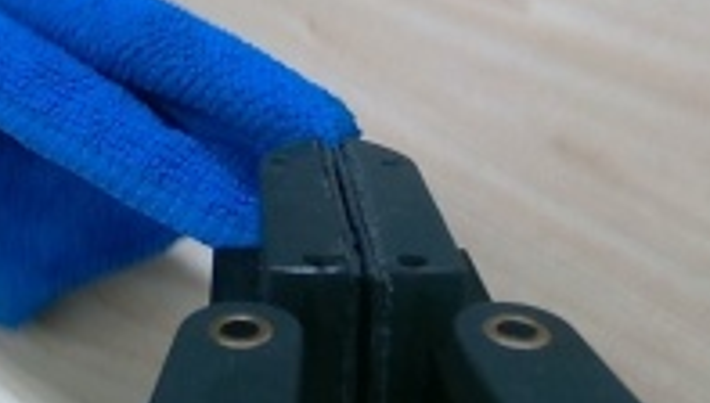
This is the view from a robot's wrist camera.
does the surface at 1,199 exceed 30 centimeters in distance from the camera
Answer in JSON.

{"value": false}

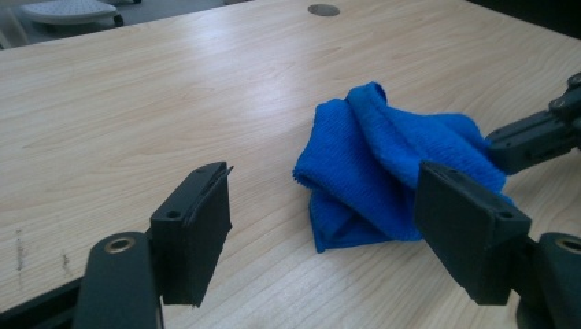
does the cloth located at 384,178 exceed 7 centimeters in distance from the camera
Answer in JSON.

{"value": true}

